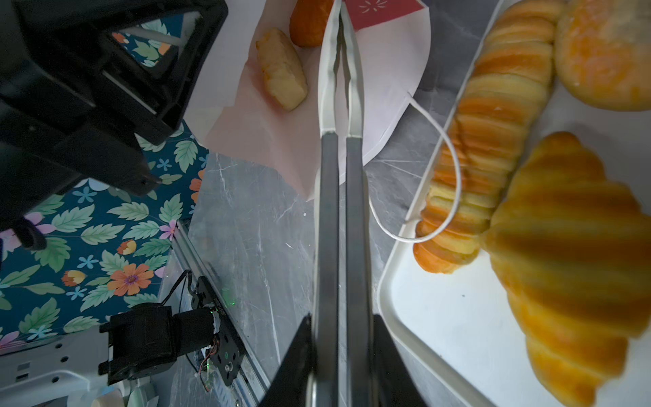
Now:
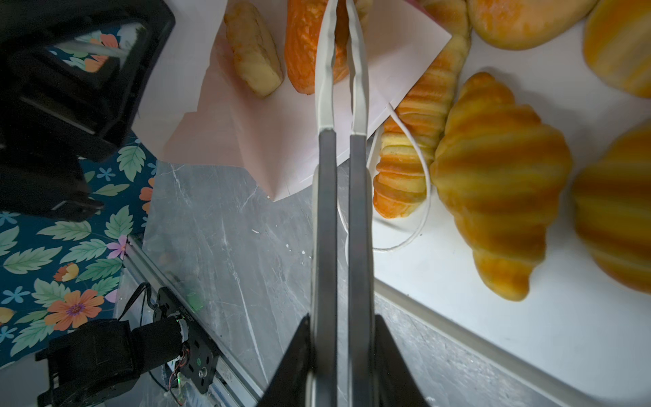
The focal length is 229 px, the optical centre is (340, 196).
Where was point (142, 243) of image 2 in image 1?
[188, 230]
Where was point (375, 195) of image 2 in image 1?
[416, 245]
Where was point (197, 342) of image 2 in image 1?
[226, 336]
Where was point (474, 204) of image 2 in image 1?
[536, 293]
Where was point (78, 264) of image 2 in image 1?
[136, 241]
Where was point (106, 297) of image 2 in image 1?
[155, 272]
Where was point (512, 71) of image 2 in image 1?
[604, 132]
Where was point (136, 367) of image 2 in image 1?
[174, 351]
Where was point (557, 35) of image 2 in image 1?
out of view
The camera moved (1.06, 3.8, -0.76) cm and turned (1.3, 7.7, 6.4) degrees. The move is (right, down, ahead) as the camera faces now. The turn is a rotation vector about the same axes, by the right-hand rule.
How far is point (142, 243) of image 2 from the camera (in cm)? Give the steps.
Match in image 1: (188, 230)
Lens distortion: small
Without the rotation = (188, 230) rotated by (-1.3, -7.7, -6.4) degrees = (144, 260)
Shift in y = 260 − 243 = 17 px
Pixels from centre = 260 − 196 = 64 px
Depth = (focal length × move down − pixels from centre × move ahead) / shift = (229 × 3.8 − 64 × (-0.76)) / 17 = (870.2 − (-48.64)) / 17 = 918.84 / 17 = 54.0 cm
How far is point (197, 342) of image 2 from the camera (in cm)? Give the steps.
Match in image 1: (226, 336)
Lens distortion: small, but non-square pixels can throw off triangulation
Depth by eye ≈ 37.0 cm
